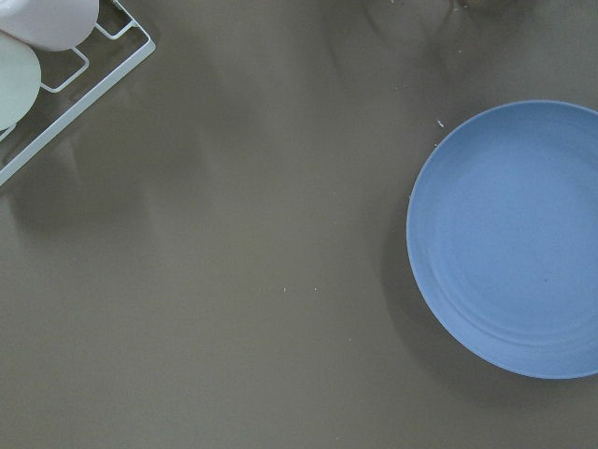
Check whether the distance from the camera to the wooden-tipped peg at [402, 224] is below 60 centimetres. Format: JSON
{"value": null}
